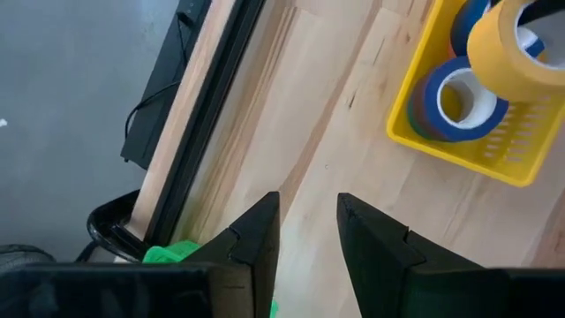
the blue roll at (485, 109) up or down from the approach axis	Up.
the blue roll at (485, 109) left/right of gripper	Right.
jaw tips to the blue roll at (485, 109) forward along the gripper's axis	11.5cm.
